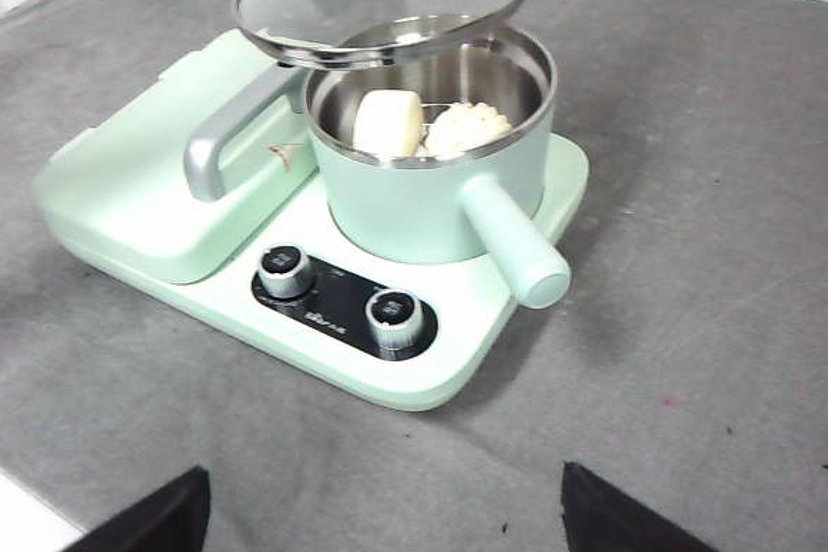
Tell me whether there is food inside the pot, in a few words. Yes, there is food inside.
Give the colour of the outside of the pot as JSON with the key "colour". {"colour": "light green"}
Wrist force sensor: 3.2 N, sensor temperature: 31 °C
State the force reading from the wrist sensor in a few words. 3.2 N
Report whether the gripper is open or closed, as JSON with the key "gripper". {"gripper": "open"}
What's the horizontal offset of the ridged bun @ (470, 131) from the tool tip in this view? right by 5.4 centimeters
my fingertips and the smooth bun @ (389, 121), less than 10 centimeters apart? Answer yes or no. no
